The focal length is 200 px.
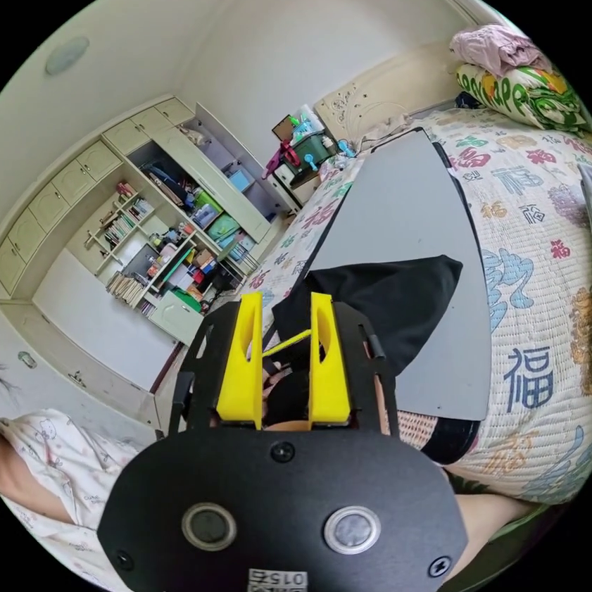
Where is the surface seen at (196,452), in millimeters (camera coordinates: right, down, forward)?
(-27, 44, 40)

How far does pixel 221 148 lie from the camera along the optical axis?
310.5 centimetres

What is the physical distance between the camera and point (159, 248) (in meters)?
2.797

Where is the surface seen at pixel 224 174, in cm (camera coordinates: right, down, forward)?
(-134.5, -234.7, 328.7)

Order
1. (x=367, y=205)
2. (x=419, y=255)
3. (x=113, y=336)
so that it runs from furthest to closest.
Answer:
(x=113, y=336)
(x=367, y=205)
(x=419, y=255)

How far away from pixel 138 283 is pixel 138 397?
2.192 metres

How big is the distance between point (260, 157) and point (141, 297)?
303.4 cm

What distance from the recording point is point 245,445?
44mm

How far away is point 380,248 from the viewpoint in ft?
1.946

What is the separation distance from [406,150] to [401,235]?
981mm

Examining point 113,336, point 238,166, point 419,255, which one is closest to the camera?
point 419,255

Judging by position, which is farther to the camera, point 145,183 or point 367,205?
point 145,183

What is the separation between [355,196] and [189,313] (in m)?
2.898

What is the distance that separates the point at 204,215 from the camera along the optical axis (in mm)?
2955

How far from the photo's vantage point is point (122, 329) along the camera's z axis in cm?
265.5

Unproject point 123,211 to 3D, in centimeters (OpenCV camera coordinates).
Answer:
(-290.8, -146.6, 241.5)

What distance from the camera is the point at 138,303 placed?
252.7 cm

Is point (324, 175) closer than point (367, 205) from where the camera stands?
No

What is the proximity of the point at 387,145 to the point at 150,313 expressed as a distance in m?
3.690

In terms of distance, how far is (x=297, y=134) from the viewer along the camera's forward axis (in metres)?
2.179

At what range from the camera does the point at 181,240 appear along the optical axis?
111.92 inches

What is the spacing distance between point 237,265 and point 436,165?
3.098 m

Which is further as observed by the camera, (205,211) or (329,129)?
(205,211)
